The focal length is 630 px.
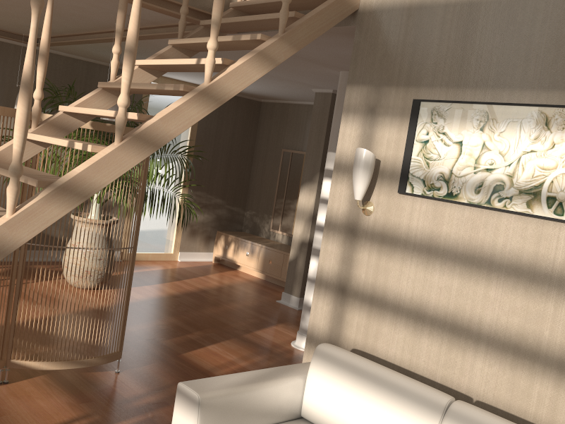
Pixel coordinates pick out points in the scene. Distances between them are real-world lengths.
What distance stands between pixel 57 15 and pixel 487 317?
13.5ft

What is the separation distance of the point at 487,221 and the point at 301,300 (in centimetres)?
414

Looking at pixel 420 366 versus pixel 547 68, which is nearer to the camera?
pixel 547 68

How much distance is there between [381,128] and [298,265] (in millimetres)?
3699

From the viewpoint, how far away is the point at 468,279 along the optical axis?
297 cm

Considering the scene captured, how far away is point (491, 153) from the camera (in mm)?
2901

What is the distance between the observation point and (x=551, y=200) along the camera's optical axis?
2.70 metres

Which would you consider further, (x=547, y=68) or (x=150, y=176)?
(x=150, y=176)

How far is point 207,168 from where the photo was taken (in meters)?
8.63

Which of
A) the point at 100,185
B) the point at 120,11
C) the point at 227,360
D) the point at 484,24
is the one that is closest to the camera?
the point at 100,185

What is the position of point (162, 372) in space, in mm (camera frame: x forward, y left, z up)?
(4361, 836, -1114)

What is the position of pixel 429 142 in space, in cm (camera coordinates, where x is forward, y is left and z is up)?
(314, -73, 35)

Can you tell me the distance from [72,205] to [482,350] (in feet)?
6.32

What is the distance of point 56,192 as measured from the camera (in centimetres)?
249

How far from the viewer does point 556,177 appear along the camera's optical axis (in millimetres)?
2689

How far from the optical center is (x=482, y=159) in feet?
9.61

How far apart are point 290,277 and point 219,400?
4.34 meters

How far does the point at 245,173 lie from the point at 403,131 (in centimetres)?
596

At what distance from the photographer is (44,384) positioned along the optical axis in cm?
384

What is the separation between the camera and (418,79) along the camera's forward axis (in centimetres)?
322

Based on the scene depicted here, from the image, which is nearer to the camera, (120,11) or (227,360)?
(120,11)

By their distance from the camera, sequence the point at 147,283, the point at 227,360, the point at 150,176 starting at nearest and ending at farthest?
the point at 227,360, the point at 150,176, the point at 147,283

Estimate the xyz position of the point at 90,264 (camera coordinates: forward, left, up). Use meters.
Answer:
(6.09, 1.88, -0.51)
